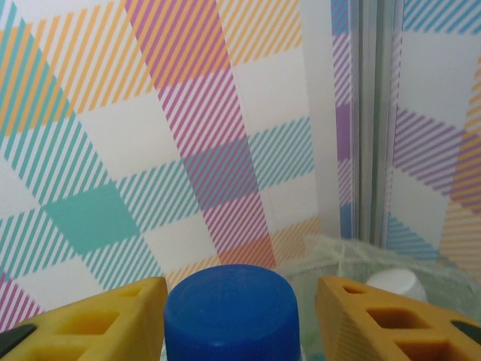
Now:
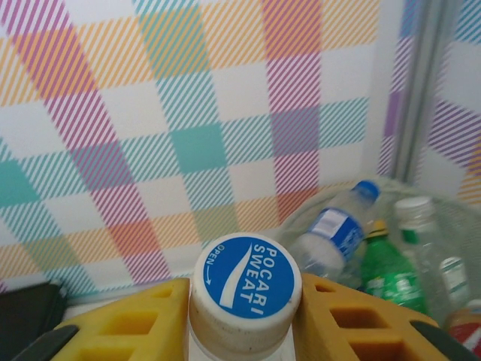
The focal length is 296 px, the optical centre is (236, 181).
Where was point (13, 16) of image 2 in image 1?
out of view
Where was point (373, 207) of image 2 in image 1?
hidden
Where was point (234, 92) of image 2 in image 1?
[121, 139]
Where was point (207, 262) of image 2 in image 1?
moved
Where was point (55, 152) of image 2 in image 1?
out of view
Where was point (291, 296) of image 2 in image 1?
on the gripper
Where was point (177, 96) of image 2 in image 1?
[37, 158]
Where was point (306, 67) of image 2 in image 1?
[215, 90]
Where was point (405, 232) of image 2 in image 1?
hidden
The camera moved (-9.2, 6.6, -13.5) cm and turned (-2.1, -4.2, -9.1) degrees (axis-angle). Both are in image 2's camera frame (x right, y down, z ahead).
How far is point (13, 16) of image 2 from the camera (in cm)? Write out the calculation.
In image 1: out of view, so can't triangulate
Depth by eye ≈ 38.6 cm
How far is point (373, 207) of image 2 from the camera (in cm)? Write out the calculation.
In image 1: hidden, so can't triangulate
Depth by eye ≈ 36.8 cm
